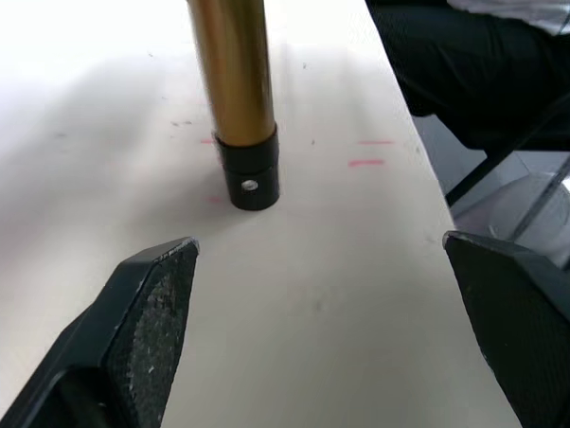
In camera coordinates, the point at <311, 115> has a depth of 0.243 metres.
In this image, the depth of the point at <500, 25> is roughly 0.723 metres.
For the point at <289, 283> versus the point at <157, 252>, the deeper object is the point at <289, 283>.
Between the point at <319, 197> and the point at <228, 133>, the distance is 0.063 metres.
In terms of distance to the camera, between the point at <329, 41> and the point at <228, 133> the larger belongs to the point at <329, 41>.
